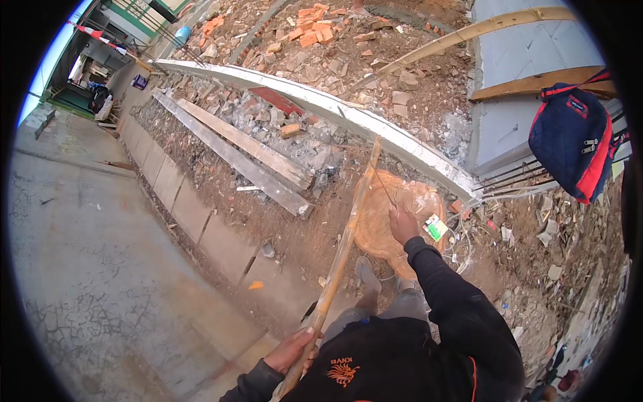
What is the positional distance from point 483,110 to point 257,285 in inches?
83.75

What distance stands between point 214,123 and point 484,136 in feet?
7.07

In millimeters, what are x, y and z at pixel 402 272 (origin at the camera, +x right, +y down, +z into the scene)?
(300, 253, 726)

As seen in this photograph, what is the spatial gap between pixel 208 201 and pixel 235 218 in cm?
37.9

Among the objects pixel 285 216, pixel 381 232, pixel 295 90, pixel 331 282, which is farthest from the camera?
pixel 285 216

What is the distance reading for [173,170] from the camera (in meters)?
1.87

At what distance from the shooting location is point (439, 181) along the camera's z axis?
3.685 ft

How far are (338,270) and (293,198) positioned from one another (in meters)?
0.89

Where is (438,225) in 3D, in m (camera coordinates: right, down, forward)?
(0.411, 0.067, 0.658)

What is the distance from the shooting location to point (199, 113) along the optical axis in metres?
1.71

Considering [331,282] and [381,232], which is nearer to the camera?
[331,282]

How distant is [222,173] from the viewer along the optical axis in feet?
5.29

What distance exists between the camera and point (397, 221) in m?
0.54

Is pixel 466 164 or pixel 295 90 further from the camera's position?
pixel 295 90

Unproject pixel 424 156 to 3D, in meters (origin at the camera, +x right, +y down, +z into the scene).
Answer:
(0.544, -0.271, 1.000)

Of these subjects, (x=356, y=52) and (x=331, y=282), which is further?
(x=356, y=52)

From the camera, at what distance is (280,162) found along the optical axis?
1.37m

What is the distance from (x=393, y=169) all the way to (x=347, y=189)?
32.7 cm

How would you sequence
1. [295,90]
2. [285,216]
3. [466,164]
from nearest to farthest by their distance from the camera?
[466,164] < [295,90] < [285,216]

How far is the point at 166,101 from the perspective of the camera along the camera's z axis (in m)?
2.02

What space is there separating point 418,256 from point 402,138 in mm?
769

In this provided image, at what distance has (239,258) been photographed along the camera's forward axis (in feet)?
5.29

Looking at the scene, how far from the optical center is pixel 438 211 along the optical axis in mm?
678
